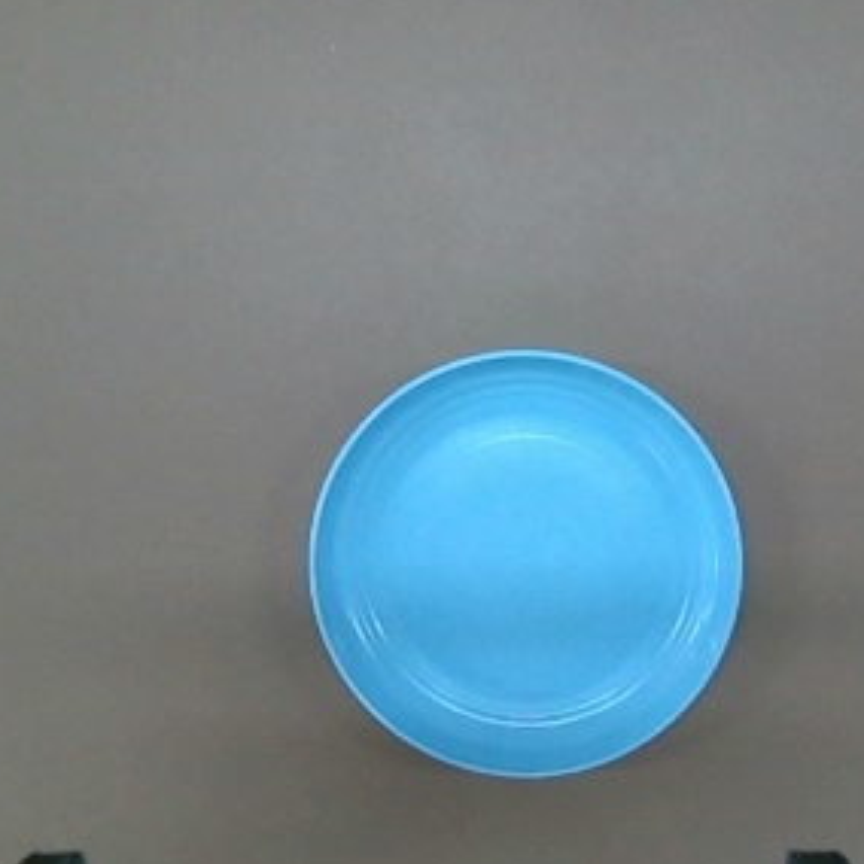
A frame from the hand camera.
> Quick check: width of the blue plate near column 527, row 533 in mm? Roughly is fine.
196 millimetres
